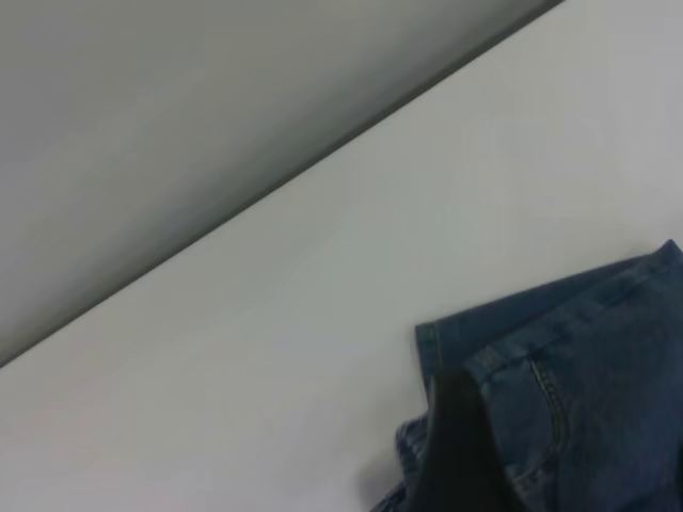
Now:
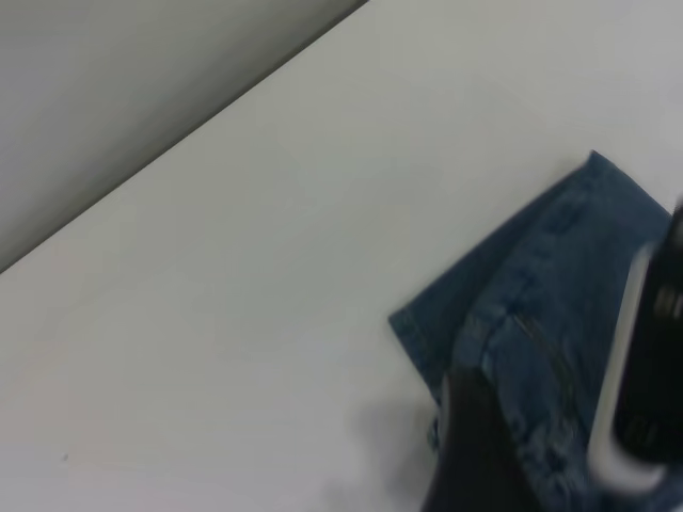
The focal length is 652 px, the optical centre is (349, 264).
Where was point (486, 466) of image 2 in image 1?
on the gripper
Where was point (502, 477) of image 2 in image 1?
on the gripper
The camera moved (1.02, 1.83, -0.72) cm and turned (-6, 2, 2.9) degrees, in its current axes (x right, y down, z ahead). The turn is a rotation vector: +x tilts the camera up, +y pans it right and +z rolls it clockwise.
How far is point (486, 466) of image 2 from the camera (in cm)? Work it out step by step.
In image 1: it moves with the camera, so can't triangulate
Depth ≈ 9.2 cm
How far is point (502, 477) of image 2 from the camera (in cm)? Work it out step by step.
In image 1: it moves with the camera, so can't triangulate
Depth ≈ 9.0 cm
